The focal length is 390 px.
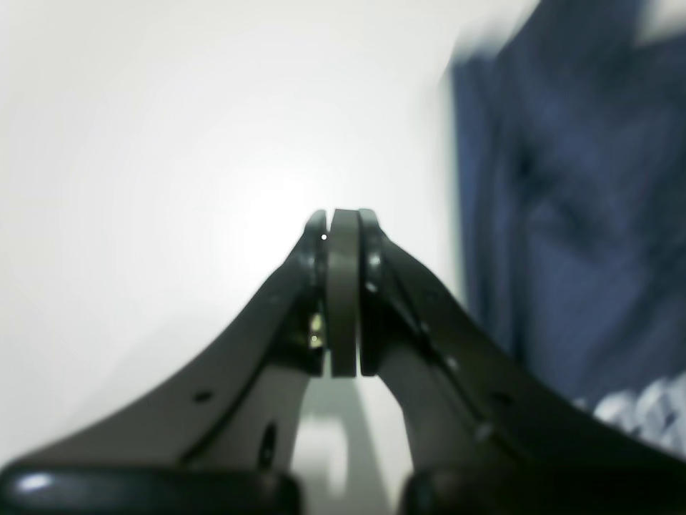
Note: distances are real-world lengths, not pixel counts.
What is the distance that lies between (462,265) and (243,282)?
0.337 ft

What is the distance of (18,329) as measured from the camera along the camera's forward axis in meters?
0.159

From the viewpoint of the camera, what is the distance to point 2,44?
0.574 ft

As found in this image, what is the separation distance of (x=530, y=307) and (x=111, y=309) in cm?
18.0

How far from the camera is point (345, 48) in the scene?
0.197 meters

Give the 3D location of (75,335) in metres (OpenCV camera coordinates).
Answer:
(-0.104, 0.030, 0.161)

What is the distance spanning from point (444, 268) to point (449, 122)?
7.7cm

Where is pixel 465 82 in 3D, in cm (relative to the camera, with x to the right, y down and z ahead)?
(6.4, -9.1, 20.0)

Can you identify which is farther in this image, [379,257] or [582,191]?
[582,191]

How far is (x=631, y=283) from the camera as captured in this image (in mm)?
183

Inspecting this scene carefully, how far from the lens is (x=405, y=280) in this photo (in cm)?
8.5

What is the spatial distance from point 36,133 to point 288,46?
4.51 inches

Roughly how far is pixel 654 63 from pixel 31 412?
35.3 centimetres

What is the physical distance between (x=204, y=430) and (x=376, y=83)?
0.185 m

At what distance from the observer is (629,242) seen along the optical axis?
19.0cm

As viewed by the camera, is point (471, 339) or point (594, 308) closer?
point (471, 339)

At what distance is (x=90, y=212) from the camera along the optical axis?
0.557 ft

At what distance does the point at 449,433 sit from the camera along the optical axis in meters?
0.063

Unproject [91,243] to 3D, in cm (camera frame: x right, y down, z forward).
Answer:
(-10.2, -0.6, 16.8)

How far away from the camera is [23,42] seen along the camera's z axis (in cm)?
17.6
